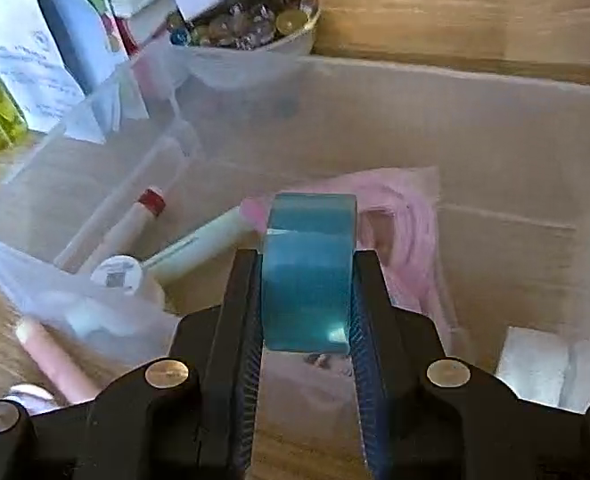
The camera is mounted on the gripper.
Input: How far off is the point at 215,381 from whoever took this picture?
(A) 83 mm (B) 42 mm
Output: A
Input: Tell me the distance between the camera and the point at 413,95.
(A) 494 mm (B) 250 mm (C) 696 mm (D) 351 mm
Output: B
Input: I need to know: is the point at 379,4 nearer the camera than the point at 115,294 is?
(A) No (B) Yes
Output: A
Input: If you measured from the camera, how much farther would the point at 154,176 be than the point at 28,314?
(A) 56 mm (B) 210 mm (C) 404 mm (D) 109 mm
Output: A
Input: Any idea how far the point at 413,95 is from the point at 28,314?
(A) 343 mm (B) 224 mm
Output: B
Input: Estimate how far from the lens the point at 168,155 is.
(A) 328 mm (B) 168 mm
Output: A
